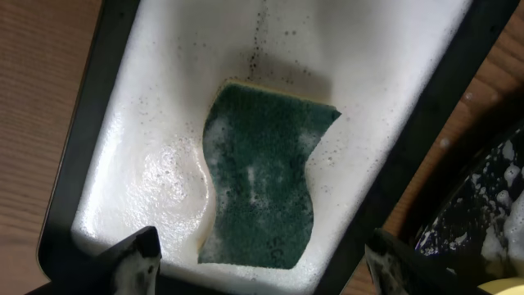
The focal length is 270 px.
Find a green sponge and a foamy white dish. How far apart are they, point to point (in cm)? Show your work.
Green sponge: pixel (266, 126), depth ≈ 15.3 cm
Foamy white dish: pixel (348, 53), depth ≈ 16.7 cm
Difference in the image plane ≈ 7.0 cm
Depth difference = 16.7 − 15.3 = 1.4 cm
Total distance = √(difference in the image plane² + depth difference²) = √(7.0² + 1.4²) = 7.1 cm
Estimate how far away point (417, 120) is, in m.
0.180
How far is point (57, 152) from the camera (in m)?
0.174
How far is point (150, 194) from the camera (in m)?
0.180
